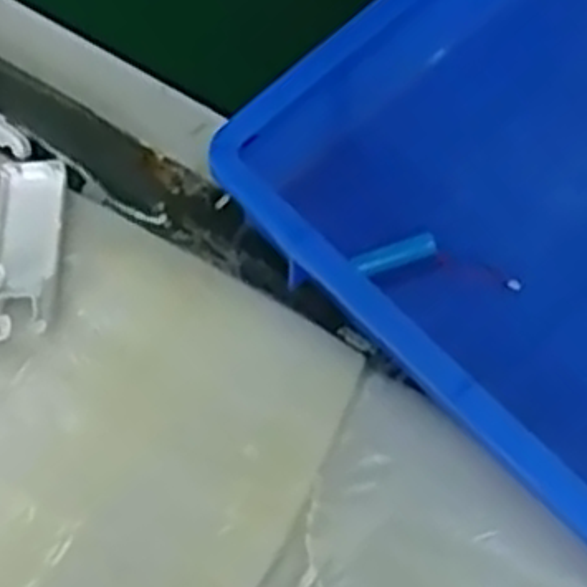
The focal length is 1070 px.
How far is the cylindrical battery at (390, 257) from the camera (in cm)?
59.1
